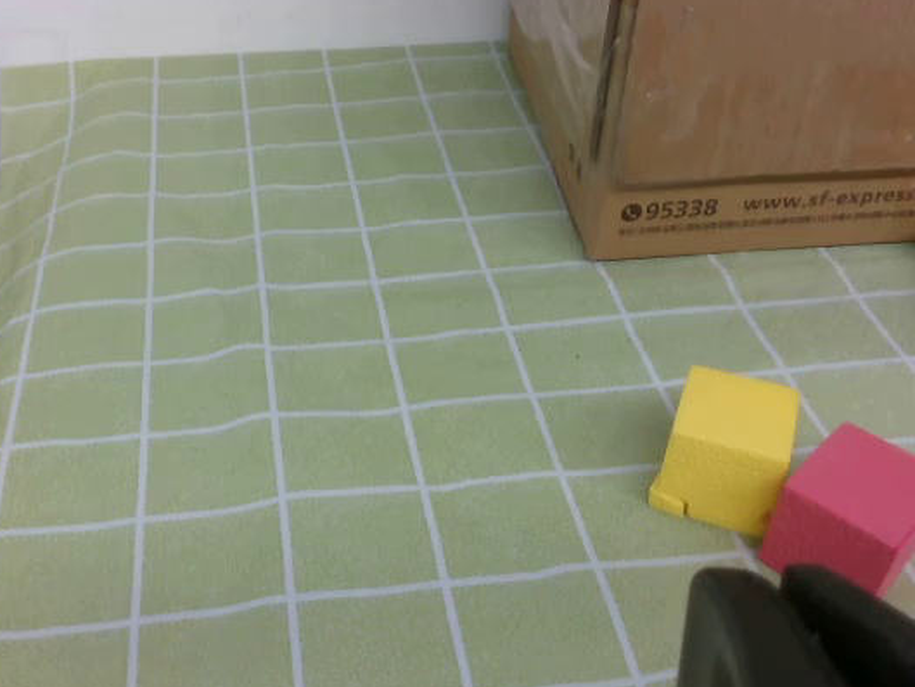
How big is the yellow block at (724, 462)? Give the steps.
True size ≈ 4.8 cm
Opposite edges: (706, 519), (752, 380)
Size in the image = √((752 - 706)² + (519 - 380)²) = 146 px
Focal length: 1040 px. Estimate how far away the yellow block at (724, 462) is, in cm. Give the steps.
Distance = focal length × true size / size in the image = 1040 × 4.8 / 146 = 34.2 cm
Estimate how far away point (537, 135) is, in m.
0.550
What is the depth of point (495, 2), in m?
0.615
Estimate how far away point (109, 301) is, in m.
0.453
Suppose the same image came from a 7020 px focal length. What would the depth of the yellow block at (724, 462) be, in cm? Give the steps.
Distance = focal length × true size / size in the image = 7020 × 4.8 / 146 = 230.8 cm
